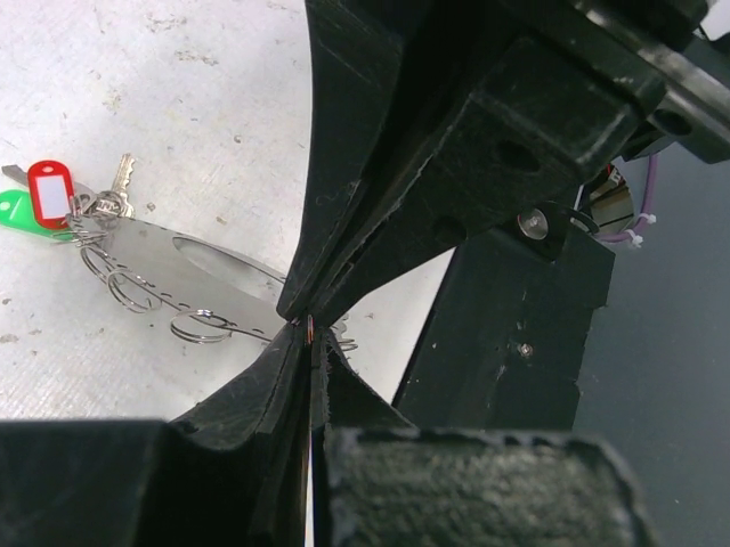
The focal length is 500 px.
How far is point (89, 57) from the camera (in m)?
0.320
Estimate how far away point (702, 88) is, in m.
0.074
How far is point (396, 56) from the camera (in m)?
0.081
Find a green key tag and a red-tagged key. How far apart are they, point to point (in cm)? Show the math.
Green key tag: pixel (11, 205), depth ≈ 27.4 cm
Red-tagged key: pixel (49, 176), depth ≈ 27.2 cm
Difference across the image ≈ 2.8 cm
Depth difference = 27.4 − 27.2 = 0.2 cm
Total distance = √(difference across the image² + depth difference²) = √(2.8² + 0.2²) = 2.8 cm
